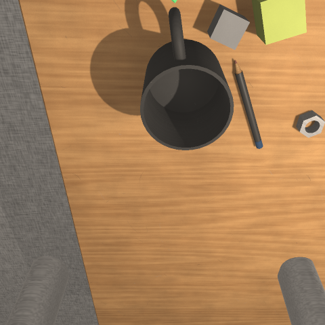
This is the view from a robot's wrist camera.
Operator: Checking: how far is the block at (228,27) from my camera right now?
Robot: Somewhere near 27.7cm.
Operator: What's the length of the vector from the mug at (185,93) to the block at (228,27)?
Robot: I'd say 8.5cm.
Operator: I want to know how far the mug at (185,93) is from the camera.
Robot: I'd say 33.9cm.
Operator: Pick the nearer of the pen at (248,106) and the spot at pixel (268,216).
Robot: I'd say the pen at (248,106).
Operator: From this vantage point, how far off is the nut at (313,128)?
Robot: Roughly 35.9cm from the viewpoint.
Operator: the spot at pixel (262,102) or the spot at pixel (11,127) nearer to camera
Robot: The spot at pixel (262,102), it seems.
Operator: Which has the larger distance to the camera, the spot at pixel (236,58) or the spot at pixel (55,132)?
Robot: The spot at pixel (55,132) is further away.
